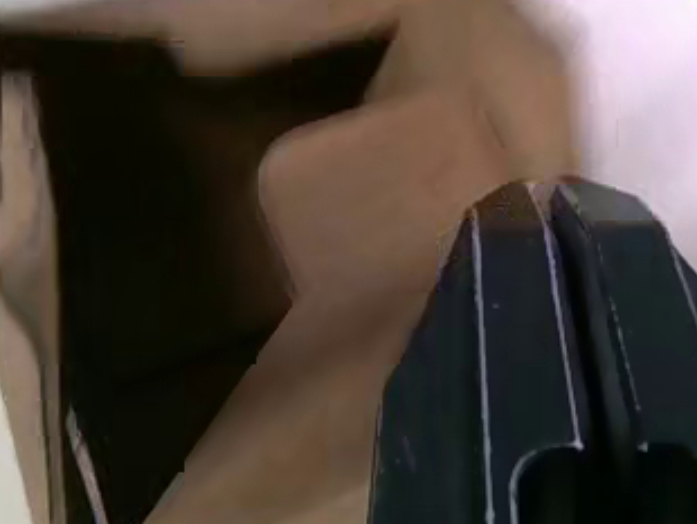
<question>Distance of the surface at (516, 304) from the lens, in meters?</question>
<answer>0.068 m</answer>
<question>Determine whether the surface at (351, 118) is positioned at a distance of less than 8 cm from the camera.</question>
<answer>no</answer>
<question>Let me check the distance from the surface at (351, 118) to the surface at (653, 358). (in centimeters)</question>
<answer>6.6 cm</answer>
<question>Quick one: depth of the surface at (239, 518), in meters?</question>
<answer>0.095 m</answer>
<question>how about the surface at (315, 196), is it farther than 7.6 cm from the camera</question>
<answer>yes</answer>
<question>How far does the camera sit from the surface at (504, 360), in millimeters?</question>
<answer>64 mm</answer>
